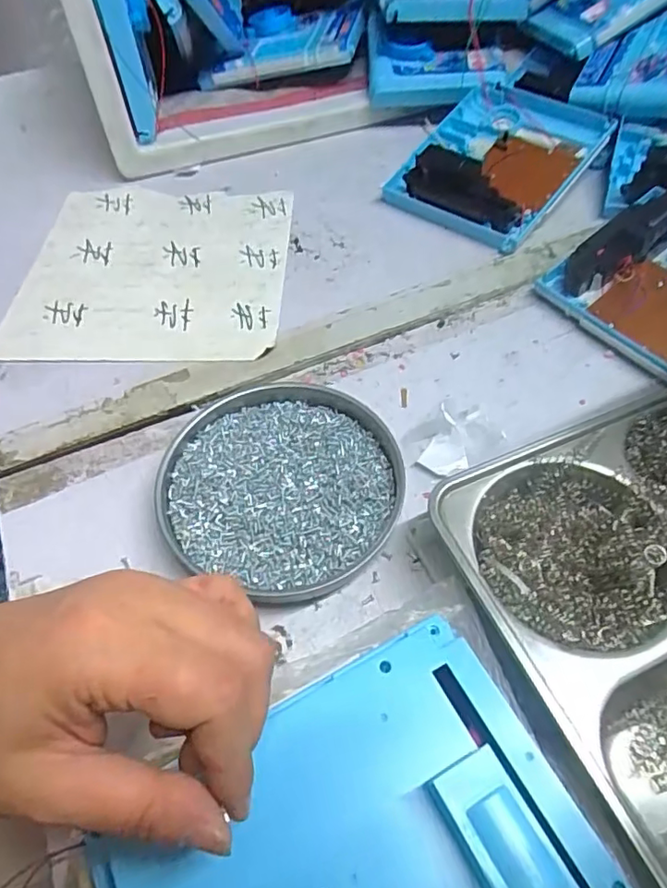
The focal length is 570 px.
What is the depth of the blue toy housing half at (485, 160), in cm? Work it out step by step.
Edge pixels: (383, 199), (615, 126)
Physical size ~ 21.3 cm
Size in pixels = sqrt((615 - 383)**2 + (199 - 126)**2) = 243 px
Distance = focal length * physical size / size in pixels = 570 * 21.3 / 243 = 50.0 cm
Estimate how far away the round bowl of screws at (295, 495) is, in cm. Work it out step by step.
Edge pixels: (155, 495), (405, 495)
Physical size ~ 14.7 cm
Size in pixels = 405 - 155 = 250 px
Distance = focal length * physical size / size in pixels = 570 * 14.7 / 250 = 33.5 cm
